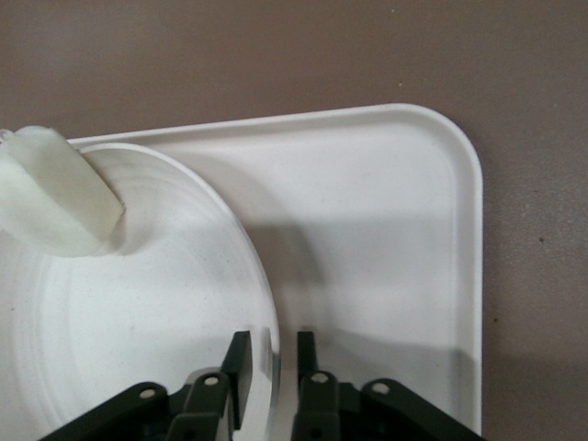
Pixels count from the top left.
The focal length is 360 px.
Say how far the surface at x=308, y=51 is from the plate at x=138, y=313. Reply in plain English. approx 6.6 in
What's the range from the camera to the plate at x=138, y=313? Reply in plain English. Looks like 7.8 in.
what depth is the surface at x=559, y=133 at
Reply in plain English. The camera is 5.4 in from the surface at x=559, y=133.
Distance from the surface at x=145, y=251 to the surface at x=559, y=133? Reply in plain English. Roughly 8.0 in.
How far back from the lens is the surface at x=310, y=132? Reply in plain English. Roughly 6.8 in.
I'm wondering how far the surface at x=184, y=93 is from the surface at x=244, y=369. Reply in plain English. Roughly 6.0 in in a straight line.
Please report the distance between the lens and the surface at x=7, y=300. Reply in plain English. The surface at x=7, y=300 sits about 8.6 in away.
